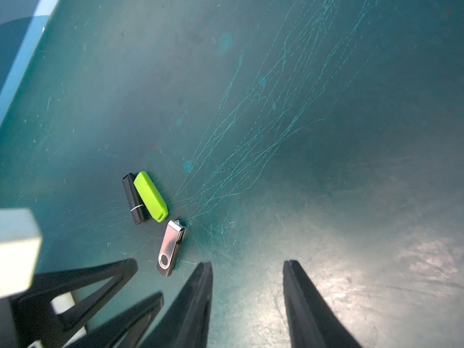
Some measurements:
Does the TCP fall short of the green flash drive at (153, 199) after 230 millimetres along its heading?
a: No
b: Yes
a
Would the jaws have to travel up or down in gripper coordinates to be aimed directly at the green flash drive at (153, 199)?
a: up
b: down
b
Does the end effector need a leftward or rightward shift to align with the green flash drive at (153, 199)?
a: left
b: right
a
